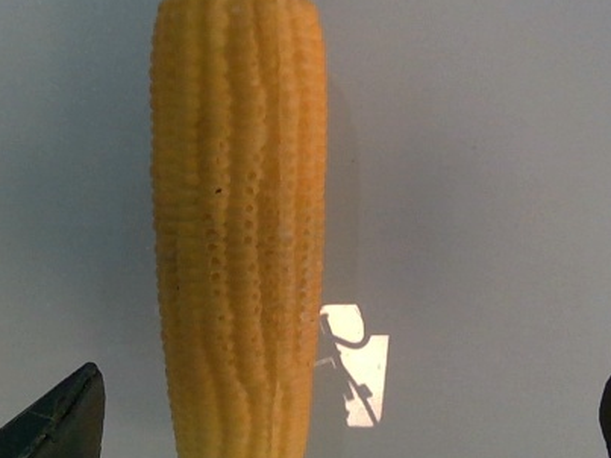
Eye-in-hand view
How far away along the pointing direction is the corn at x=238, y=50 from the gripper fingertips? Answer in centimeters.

About 8.7 cm

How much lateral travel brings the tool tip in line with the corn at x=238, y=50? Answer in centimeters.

Left by 2.5 cm

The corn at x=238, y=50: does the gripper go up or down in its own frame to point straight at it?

Up

